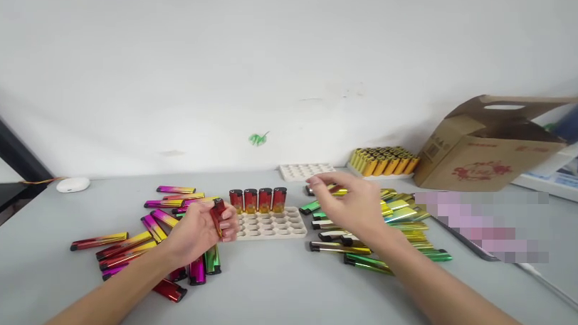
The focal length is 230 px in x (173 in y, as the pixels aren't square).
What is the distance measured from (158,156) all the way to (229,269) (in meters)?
0.346

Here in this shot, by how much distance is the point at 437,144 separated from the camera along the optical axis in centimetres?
51.2

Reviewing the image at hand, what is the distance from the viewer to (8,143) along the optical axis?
0.348 m

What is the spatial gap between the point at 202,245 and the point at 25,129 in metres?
0.494

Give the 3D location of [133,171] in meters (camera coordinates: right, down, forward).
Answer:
(-0.353, 0.025, 0.455)

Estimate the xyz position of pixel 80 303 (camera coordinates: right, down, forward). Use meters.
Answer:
(-0.200, 0.181, 0.166)

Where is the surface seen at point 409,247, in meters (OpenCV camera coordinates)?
(0.129, 0.126, 0.279)

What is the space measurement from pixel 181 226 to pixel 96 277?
170mm

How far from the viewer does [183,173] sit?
0.480 metres

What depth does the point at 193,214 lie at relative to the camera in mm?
240

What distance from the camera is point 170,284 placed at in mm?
240

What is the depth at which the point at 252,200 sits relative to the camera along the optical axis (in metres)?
0.368

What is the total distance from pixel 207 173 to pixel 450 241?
1.467ft

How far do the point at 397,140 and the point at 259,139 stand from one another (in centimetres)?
30.4

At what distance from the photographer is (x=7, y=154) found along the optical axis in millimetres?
352

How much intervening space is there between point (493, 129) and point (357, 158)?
231 mm

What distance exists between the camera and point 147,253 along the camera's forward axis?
214 millimetres

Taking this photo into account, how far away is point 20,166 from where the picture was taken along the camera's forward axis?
374 mm
